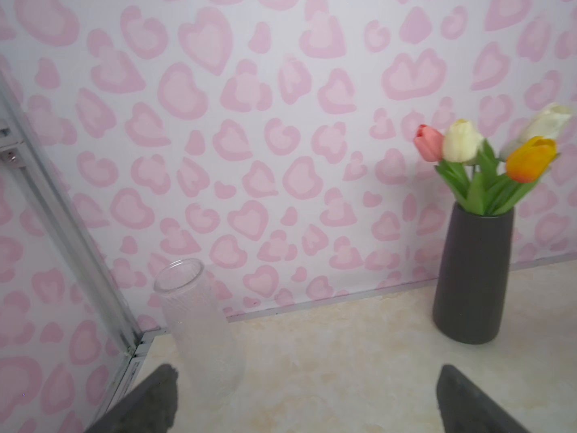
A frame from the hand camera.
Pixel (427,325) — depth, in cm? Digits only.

45.8

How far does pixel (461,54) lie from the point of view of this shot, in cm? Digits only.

41.0

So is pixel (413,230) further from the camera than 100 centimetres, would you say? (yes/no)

no

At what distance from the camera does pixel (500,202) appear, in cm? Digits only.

32.2

